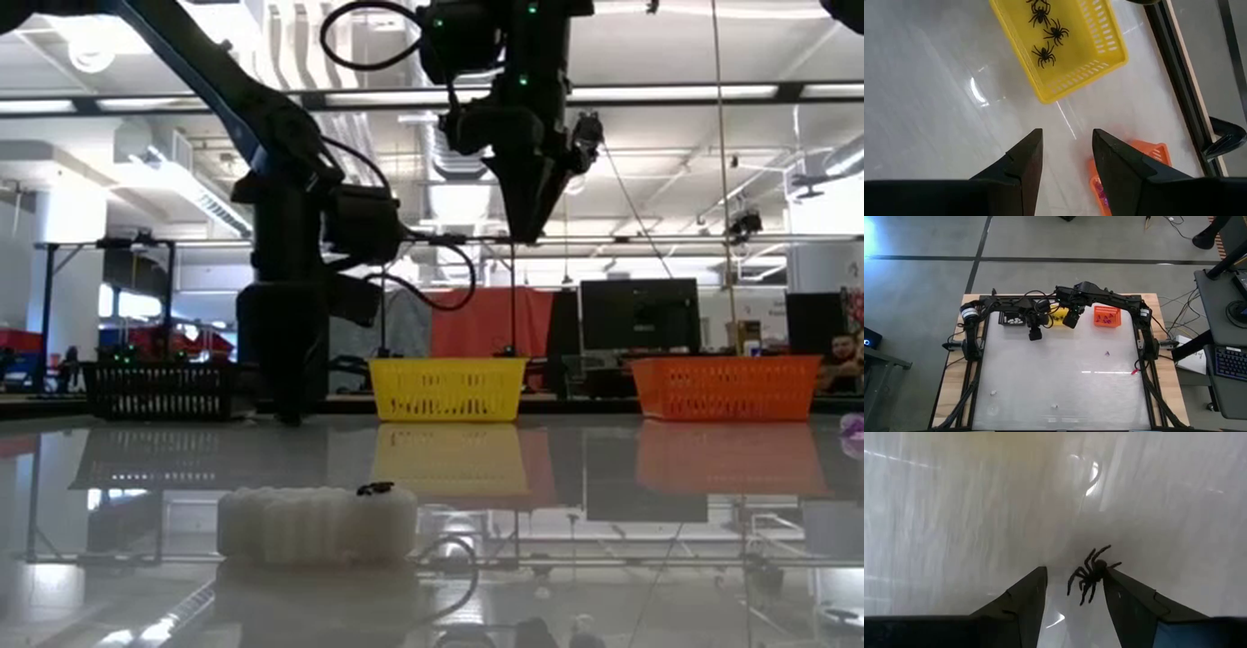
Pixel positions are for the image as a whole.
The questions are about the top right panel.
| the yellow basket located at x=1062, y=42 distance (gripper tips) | 179 millimetres |
